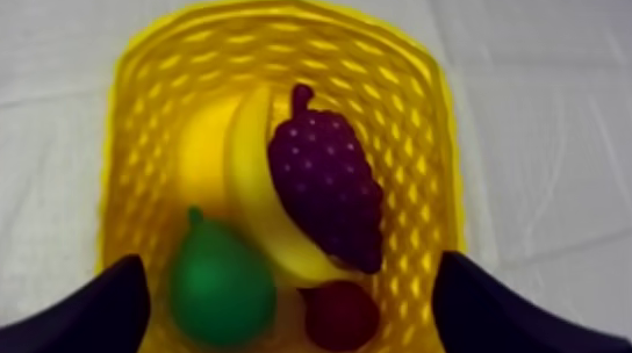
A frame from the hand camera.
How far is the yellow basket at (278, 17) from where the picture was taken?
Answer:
24.5 centimetres
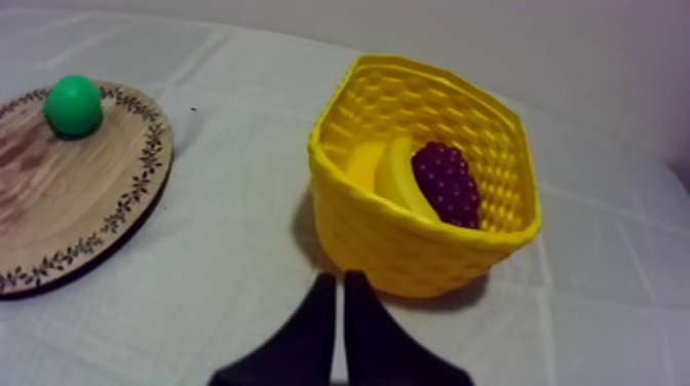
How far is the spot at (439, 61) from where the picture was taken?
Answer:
61.1 centimetres
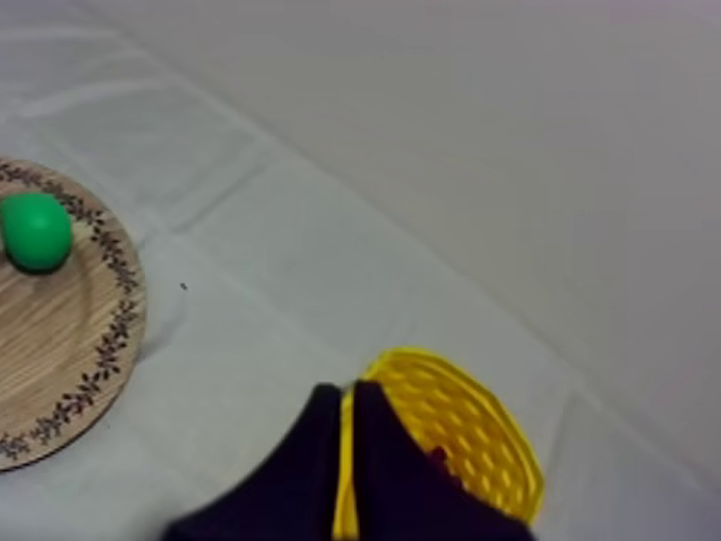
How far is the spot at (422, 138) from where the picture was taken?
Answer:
59.7 centimetres
